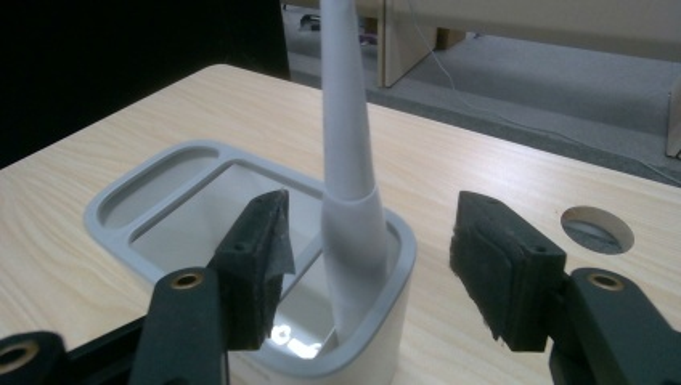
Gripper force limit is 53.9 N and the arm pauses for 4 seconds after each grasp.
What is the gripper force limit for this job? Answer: The gripper force limit is 53.9 N.
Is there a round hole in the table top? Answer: Yes, there is.
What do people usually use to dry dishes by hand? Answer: A dish towel.
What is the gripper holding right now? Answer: The gripper isn't holding anything; its jaws are open on either side of a pale upright object.
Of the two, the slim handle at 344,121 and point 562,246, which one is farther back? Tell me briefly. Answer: Point 562,246 is the more distant one.
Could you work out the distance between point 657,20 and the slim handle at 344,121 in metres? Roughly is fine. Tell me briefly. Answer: Looks like 1.49 m.
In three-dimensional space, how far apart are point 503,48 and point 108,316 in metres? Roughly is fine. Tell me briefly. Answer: That's roughly 2.27 m.
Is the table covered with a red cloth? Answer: No, the table top is bare with a light wood-grain look.
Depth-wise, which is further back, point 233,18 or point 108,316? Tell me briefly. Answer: Point 233,18 lies farther out.
